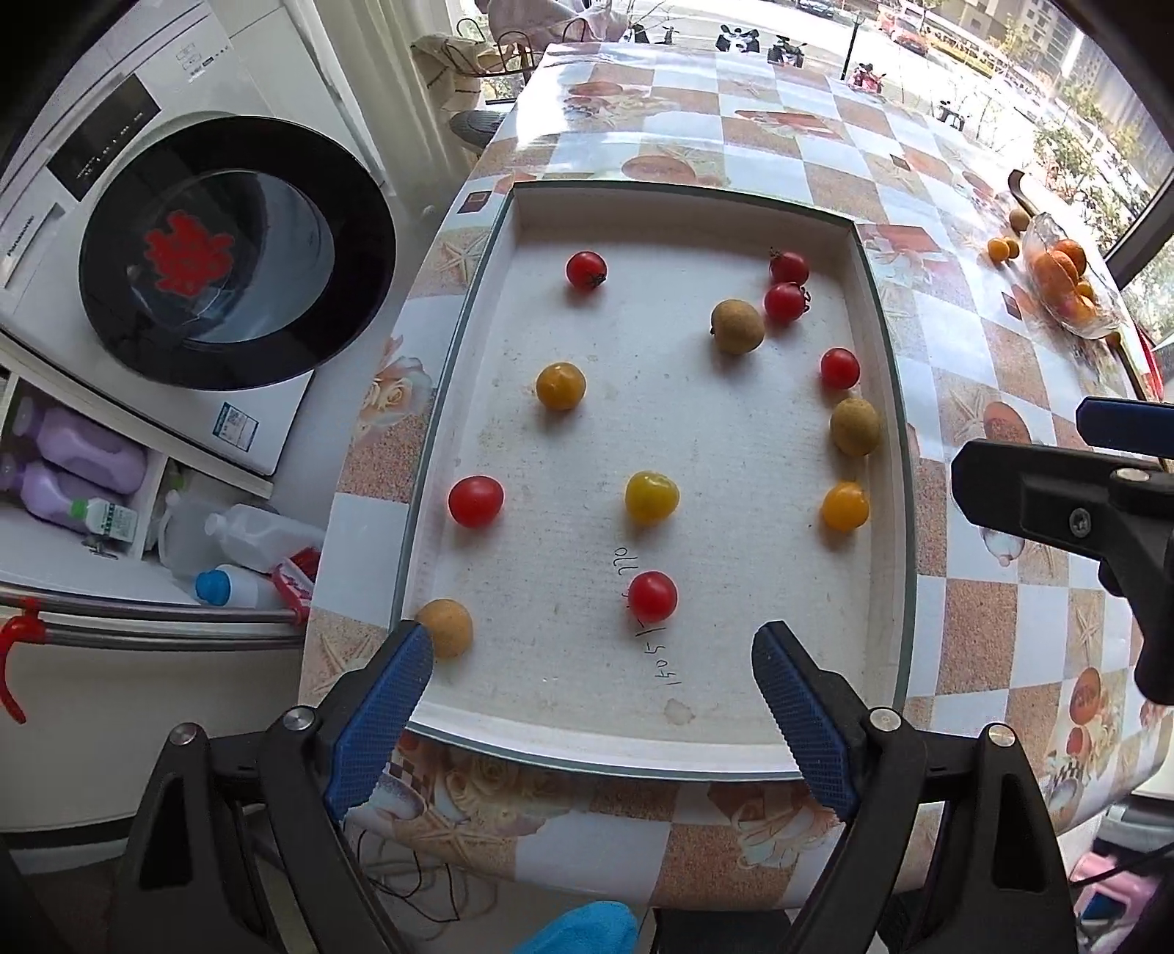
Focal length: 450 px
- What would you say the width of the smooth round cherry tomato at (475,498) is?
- approx. 0.9 inches
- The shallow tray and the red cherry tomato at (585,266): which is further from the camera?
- the red cherry tomato
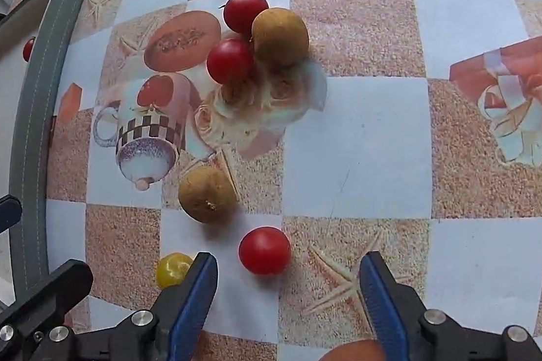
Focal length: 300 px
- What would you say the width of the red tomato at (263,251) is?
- approx. 0.9 inches
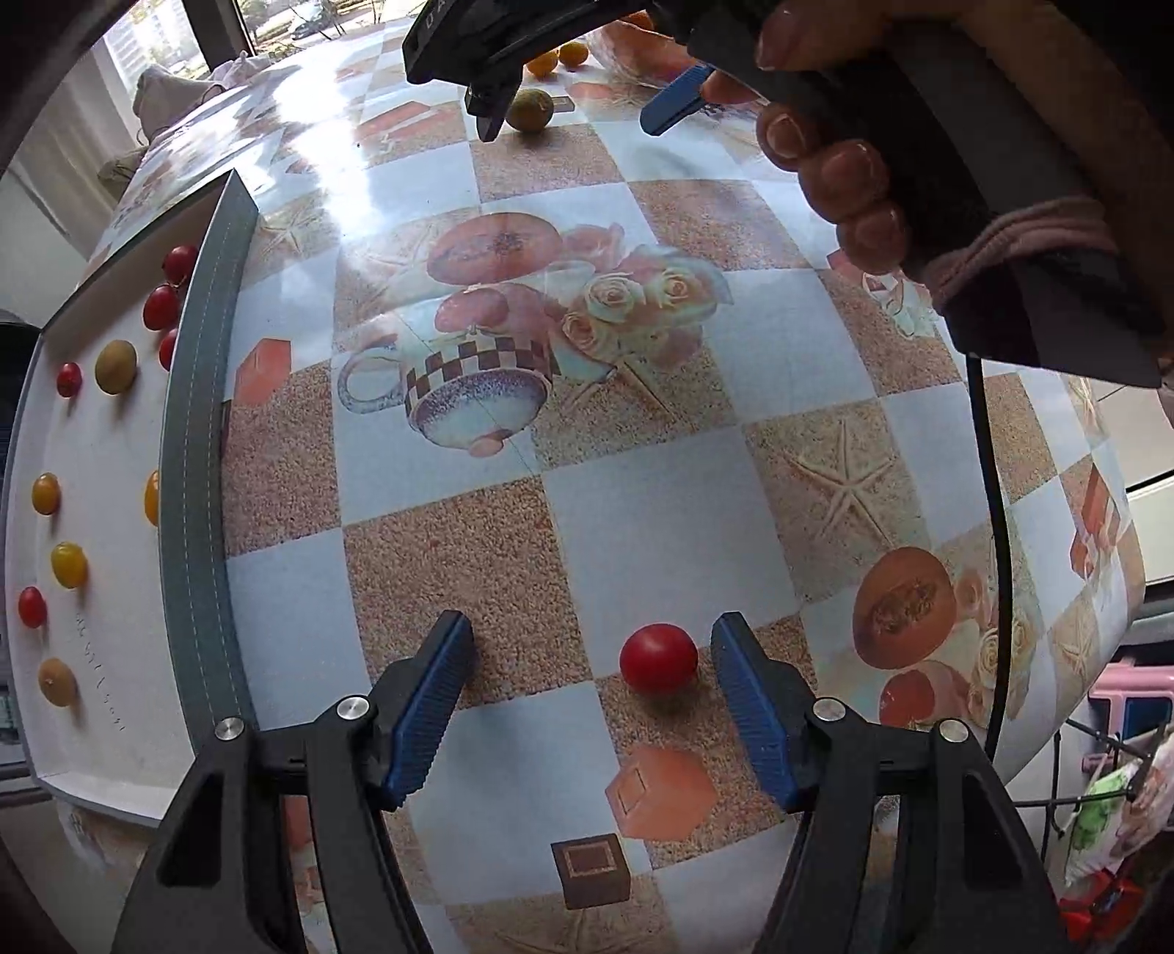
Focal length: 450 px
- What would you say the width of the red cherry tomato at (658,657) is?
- approx. 0.8 inches
